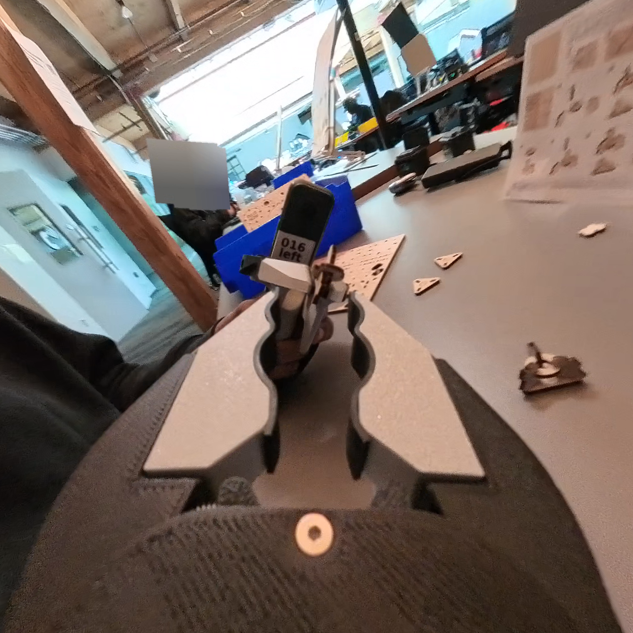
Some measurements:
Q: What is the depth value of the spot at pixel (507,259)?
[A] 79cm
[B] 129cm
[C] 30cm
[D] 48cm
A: C
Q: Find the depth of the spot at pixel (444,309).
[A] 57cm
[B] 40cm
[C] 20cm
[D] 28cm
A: D
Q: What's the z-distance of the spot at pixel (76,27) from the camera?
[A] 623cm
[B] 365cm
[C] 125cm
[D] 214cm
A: B
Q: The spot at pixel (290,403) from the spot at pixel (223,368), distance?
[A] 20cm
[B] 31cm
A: A
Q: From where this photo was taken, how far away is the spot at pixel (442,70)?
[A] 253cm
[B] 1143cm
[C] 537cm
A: A
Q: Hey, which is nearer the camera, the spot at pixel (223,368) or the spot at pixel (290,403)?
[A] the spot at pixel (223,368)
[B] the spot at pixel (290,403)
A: A
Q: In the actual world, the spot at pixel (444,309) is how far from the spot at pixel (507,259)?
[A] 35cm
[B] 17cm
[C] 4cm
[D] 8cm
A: D
